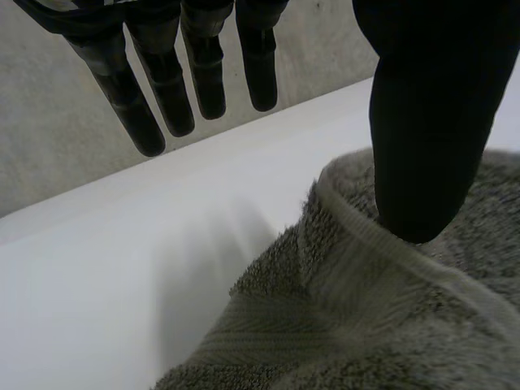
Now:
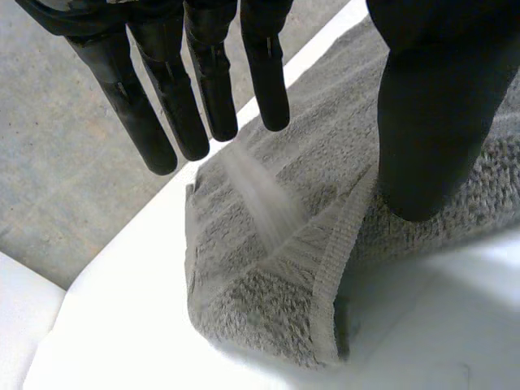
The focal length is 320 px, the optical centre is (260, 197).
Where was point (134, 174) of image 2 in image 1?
[107, 141]
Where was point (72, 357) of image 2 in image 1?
out of view
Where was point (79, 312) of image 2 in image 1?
out of view
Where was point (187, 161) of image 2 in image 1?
[166, 151]
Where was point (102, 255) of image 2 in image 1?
[36, 209]
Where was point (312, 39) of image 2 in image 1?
[342, 88]
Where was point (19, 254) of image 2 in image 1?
out of view
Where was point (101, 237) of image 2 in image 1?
[46, 189]
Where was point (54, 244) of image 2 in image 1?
out of view
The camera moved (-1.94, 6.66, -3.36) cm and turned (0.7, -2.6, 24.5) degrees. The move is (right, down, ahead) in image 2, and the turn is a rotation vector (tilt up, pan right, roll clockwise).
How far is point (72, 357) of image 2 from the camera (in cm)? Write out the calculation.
In image 1: out of view, so can't triangulate
Depth by eye ≈ 30.9 cm
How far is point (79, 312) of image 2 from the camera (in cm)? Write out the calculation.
In image 1: out of view, so can't triangulate
Depth by eye ≈ 40.7 cm
